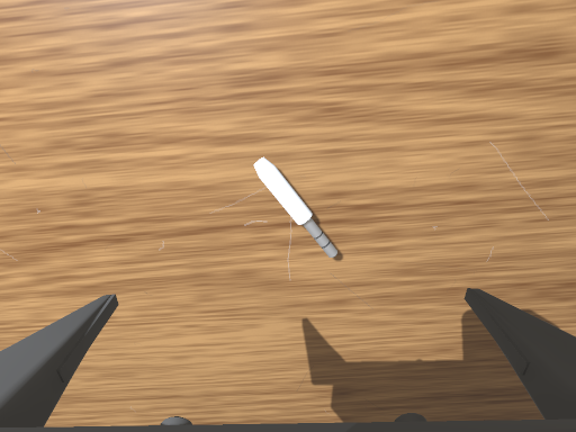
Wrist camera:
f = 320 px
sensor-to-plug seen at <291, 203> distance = 6.8 inches
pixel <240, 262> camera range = 7.9 inches
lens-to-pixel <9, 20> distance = 5.9 inches
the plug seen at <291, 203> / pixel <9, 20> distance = 6.3 inches
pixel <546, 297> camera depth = 8.2 inches
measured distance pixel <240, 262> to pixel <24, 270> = 5.5 inches
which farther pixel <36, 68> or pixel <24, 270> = pixel <24, 270>
